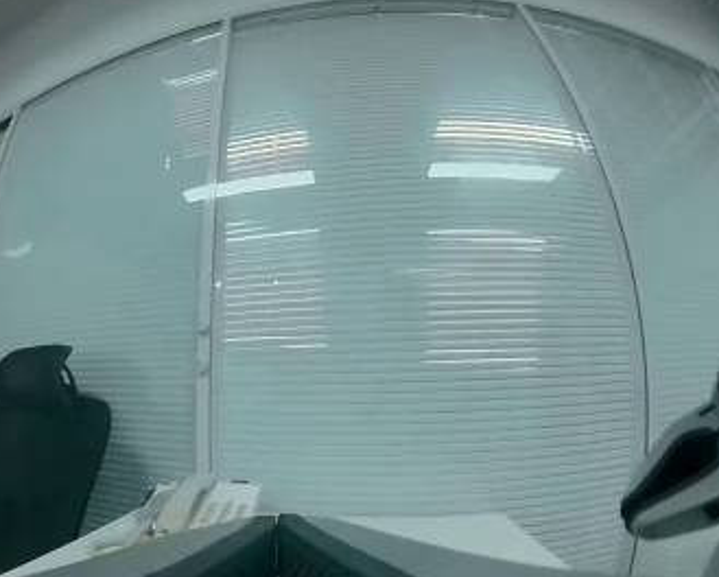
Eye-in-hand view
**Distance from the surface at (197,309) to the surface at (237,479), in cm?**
43.3

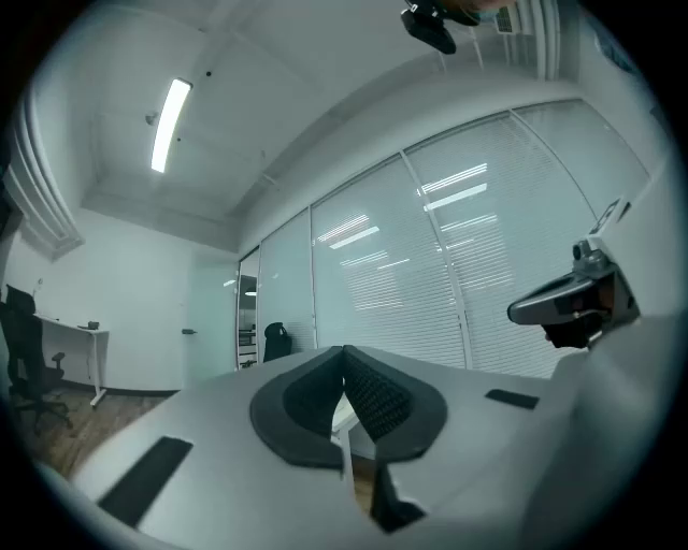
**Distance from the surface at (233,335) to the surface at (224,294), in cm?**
76.3

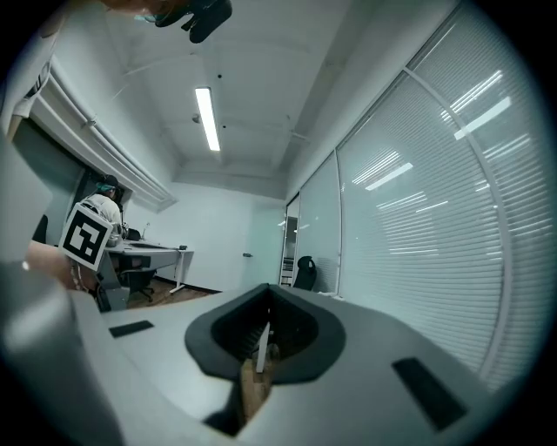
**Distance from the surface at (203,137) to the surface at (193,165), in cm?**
102.3

